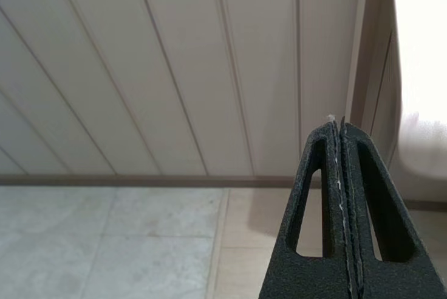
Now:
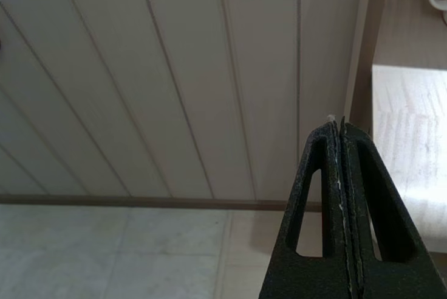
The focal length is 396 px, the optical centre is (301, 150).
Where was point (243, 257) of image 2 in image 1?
[240, 238]
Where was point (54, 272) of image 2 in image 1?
[32, 258]
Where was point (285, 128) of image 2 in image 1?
[284, 81]
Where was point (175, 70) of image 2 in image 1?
[153, 4]
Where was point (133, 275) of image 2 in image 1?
[118, 259]
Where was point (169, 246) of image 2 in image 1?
[159, 227]
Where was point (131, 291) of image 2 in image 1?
[116, 277]
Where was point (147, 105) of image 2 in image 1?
[123, 53]
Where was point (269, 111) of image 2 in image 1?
[265, 57]
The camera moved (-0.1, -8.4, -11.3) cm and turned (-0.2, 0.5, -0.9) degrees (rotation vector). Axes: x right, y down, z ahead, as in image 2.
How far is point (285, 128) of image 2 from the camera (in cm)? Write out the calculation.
Match in image 1: (284, 81)
Lens distortion: small
Corrected for the turn = (284, 81) rotated by (0.2, -0.5, 0.9) degrees = (282, 79)
Shift in y = 79 − 128 = -49 px
Pixels from centre = 79 − 150 = -71 px
Depth = (focal length × move down − pixels from centre × move ahead) / shift = (396 × (-8.4) − (-71) × (-11.3)) / (-49) = (-3326.4 − 802.3) / (-49) = -4128.7 / (-49) = 84.3 cm
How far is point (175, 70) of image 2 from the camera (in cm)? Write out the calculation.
Match in image 1: (153, 4)
Lens distortion: small
Corrected for the turn = (153, 4) rotated by (0.2, -0.5, 0.9) degrees = (151, 0)
Shift in y = 0 − 70 = -70 px
Pixels from centre = 0 − 150 = -150 px
Depth = (focal length × move down − pixels from centre × move ahead) / shift = (396 × (-8.4) − (-150) × (-11.3)) / (-70) = (-3326.4 − 1695) / (-70) = -5021.4 / (-70) = 71.7 cm
